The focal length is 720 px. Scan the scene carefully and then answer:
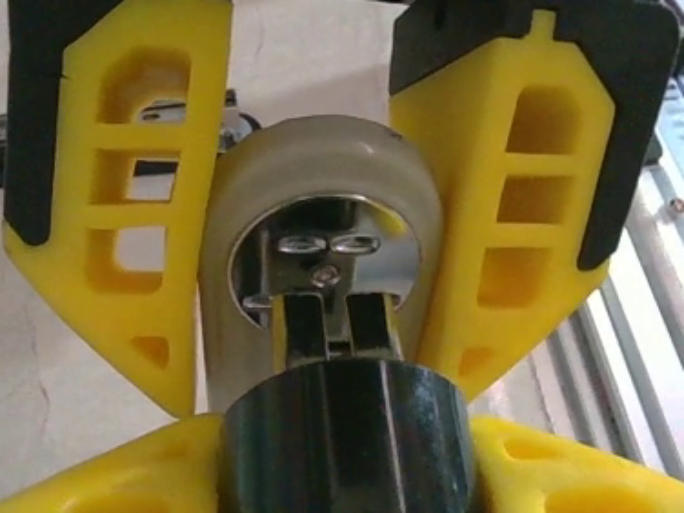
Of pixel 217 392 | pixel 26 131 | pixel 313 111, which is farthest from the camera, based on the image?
pixel 313 111

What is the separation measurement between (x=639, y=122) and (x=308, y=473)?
67 millimetres

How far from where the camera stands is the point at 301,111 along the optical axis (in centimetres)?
42.9

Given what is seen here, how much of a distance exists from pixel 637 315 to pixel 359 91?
8.17 inches

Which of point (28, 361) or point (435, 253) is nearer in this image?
point (435, 253)

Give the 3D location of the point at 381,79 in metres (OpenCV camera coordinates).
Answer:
(0.025, -0.114, 0.448)

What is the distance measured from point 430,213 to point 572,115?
0.024 m

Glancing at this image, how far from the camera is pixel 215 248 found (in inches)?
3.91

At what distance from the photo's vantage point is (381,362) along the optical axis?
0.236ft

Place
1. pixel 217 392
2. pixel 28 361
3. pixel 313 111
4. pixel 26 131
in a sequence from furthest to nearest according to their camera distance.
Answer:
pixel 313 111 → pixel 28 361 → pixel 217 392 → pixel 26 131

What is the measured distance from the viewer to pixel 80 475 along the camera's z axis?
7.5 cm

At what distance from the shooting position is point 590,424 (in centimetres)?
35.5

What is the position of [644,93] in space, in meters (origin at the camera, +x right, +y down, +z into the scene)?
(0.042, -0.022, 0.096)

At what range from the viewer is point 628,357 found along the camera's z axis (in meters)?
0.372

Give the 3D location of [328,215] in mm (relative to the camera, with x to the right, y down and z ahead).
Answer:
(-2, -6, 99)

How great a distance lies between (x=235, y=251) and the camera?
0.327ft

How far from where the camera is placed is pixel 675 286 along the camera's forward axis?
394mm

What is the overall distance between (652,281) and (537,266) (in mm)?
322

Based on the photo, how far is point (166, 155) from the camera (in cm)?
9.1

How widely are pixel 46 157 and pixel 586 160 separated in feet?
0.236

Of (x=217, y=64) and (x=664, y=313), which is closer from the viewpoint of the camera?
(x=217, y=64)

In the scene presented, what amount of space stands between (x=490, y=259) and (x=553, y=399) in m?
0.267

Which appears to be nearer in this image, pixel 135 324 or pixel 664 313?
pixel 135 324
